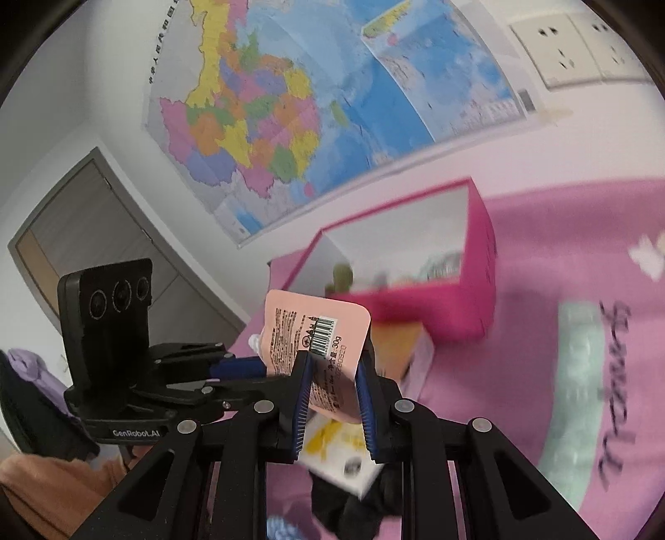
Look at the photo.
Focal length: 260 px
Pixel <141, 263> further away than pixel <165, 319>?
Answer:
No.
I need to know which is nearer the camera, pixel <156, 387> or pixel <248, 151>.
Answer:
Pixel <156, 387> is nearer the lens.
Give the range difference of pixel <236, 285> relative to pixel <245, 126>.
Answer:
It's 84.0 centimeters farther away.
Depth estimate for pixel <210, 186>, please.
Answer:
I'd estimate 67.2 centimeters.
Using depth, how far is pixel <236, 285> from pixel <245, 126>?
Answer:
Roughly 95.3 centimeters in a straight line.
